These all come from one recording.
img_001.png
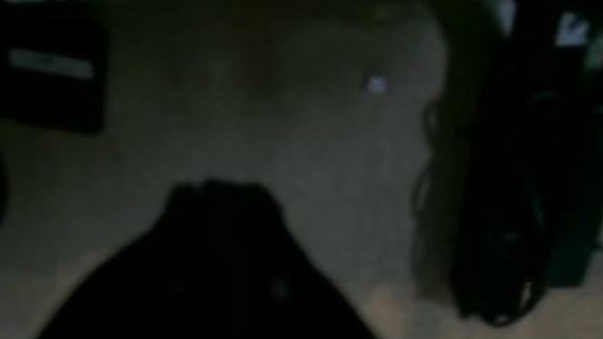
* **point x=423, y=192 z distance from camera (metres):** 0.608
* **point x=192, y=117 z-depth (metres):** 0.590
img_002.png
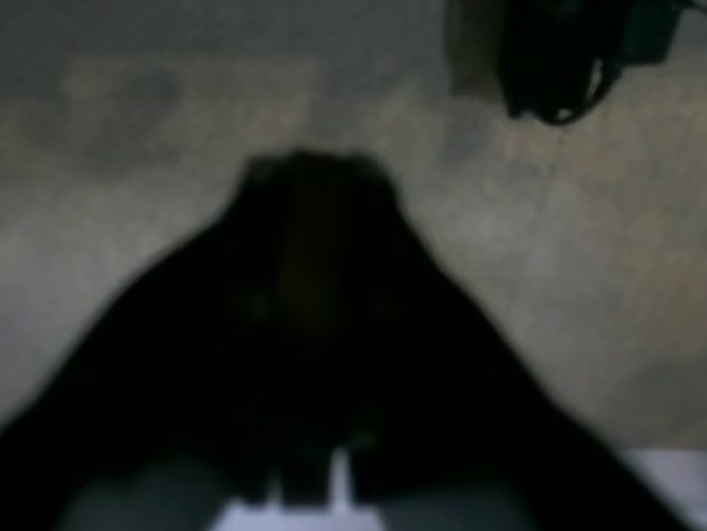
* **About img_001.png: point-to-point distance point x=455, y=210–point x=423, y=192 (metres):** 0.036
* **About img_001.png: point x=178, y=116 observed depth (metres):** 0.591
